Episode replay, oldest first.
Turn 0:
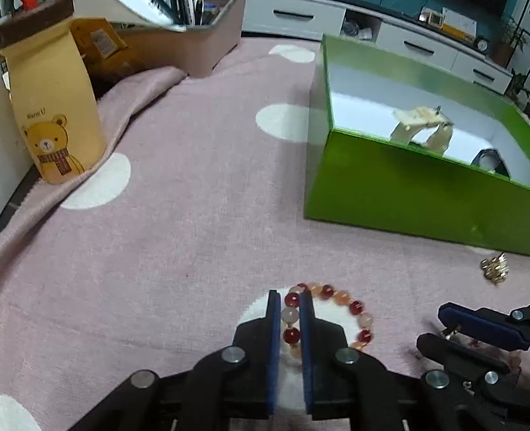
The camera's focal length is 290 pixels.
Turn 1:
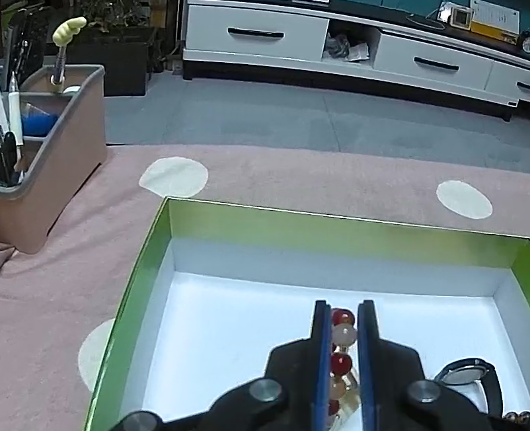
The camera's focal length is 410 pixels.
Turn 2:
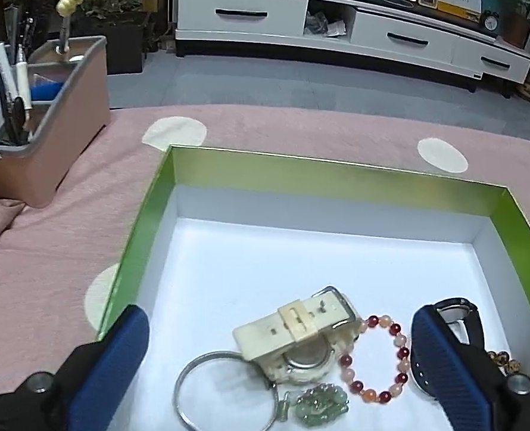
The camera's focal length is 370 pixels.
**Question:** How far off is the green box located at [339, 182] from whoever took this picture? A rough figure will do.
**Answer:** The depth is 26 centimeters.

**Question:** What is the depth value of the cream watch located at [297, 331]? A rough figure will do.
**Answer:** Roughly 17 centimeters from the viewpoint.

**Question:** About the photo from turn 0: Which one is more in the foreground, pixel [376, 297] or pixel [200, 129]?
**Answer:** Pixel [376, 297] is nearer the lens.

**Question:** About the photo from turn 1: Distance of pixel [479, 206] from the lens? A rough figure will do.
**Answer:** That's 42 centimeters.

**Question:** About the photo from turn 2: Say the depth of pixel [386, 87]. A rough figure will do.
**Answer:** About 164 centimeters.

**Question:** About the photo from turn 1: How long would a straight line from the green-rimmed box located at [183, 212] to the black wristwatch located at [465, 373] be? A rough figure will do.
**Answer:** Best guess: 22 centimeters.

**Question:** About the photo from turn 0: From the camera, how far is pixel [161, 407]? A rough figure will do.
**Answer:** Depth: 6 centimeters.

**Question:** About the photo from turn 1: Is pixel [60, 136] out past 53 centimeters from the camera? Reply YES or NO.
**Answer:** NO

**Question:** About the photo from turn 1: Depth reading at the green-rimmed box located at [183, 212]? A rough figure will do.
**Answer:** Roughly 27 centimeters from the viewpoint.

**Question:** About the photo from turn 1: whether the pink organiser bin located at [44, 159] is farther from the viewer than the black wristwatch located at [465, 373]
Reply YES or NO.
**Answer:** YES

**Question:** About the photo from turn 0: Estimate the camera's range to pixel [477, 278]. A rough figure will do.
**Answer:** That's 18 centimeters.

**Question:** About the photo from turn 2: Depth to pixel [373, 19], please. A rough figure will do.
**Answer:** Roughly 152 centimeters.

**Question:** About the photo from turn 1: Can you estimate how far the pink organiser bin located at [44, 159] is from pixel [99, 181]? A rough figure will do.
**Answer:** approx 9 centimeters

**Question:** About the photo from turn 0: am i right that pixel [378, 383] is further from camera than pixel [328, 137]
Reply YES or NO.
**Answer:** NO

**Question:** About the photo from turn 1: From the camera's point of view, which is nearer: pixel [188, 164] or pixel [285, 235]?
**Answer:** Going with pixel [285, 235].

